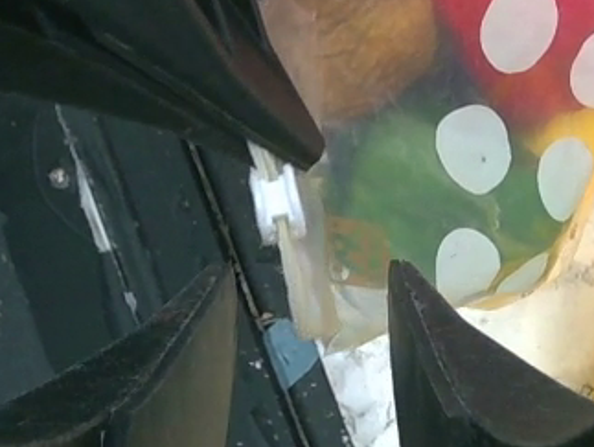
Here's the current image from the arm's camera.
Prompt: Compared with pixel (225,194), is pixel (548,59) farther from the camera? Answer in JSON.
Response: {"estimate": false}

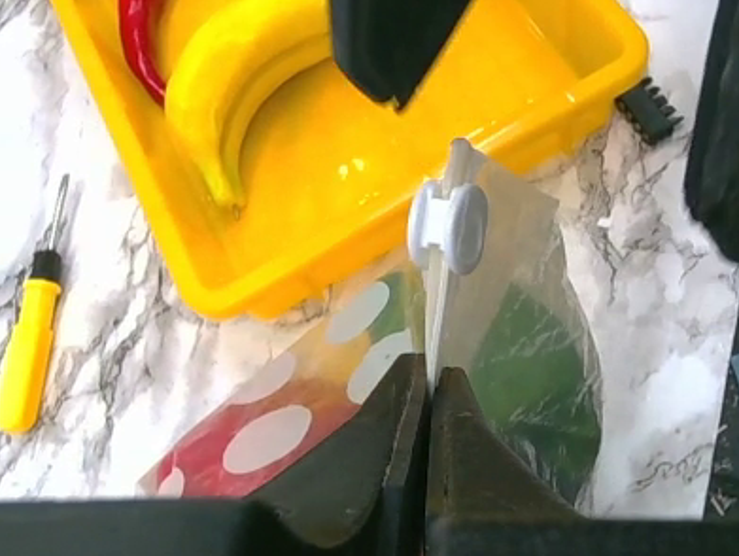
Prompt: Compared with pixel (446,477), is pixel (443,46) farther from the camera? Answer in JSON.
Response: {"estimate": true}

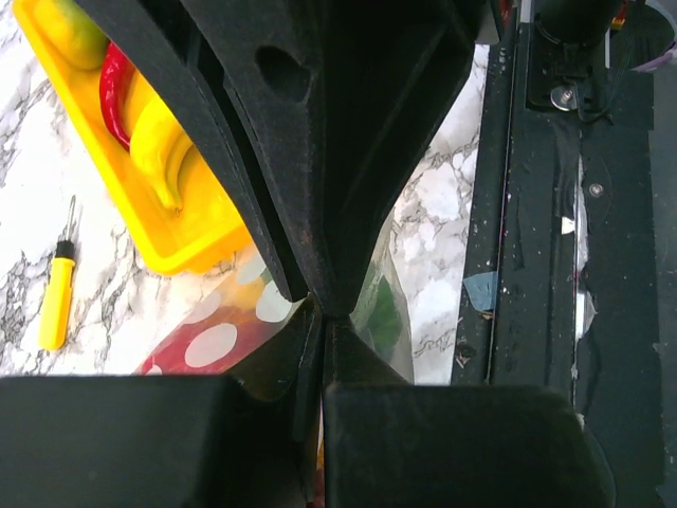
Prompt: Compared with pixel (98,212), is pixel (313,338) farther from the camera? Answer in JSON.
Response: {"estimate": false}

